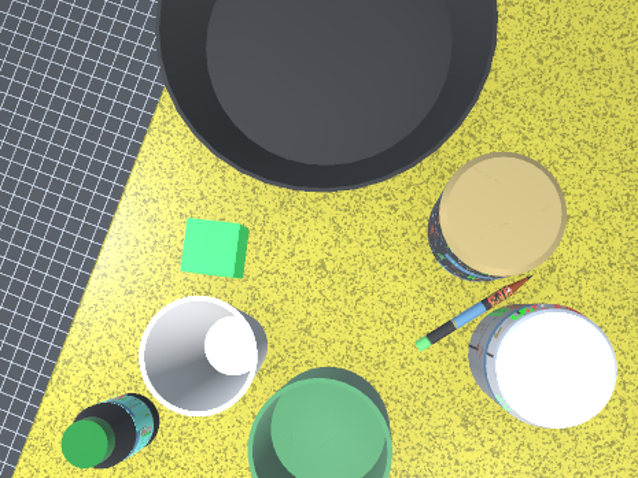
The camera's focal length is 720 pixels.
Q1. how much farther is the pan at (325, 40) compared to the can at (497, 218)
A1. I'd say 0.127 m.

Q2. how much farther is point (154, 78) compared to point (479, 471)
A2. I'd say 0.966 m.

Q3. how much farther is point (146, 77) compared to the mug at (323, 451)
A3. I'd say 0.962 m.

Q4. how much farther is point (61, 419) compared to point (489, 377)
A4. I'd say 0.111 m.

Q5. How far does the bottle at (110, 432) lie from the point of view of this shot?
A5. It's about 0.458 m away.

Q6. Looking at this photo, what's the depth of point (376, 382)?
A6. About 0.527 m from the camera.

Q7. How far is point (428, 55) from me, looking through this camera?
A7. Looks like 0.542 m.

